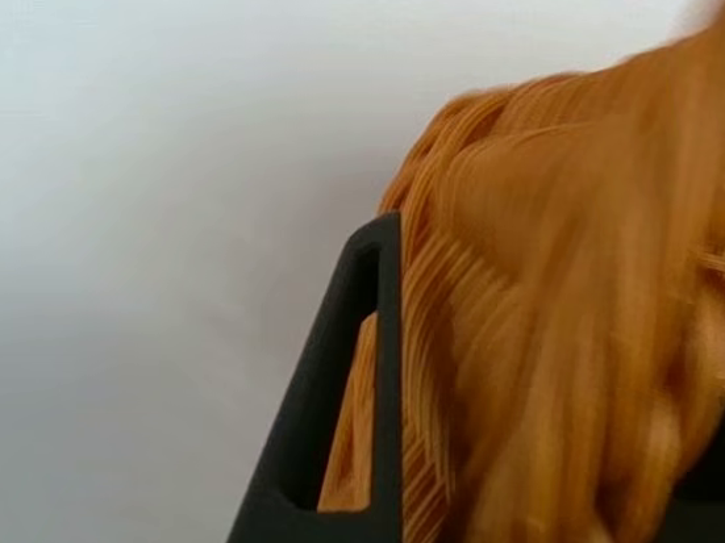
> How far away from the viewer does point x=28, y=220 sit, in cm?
20.1cm.
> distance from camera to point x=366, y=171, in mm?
229mm.
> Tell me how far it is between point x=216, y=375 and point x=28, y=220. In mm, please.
57mm.
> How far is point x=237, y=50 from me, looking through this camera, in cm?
21.6cm.
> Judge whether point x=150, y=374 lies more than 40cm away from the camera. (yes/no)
No.
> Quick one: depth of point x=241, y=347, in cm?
21.9cm.
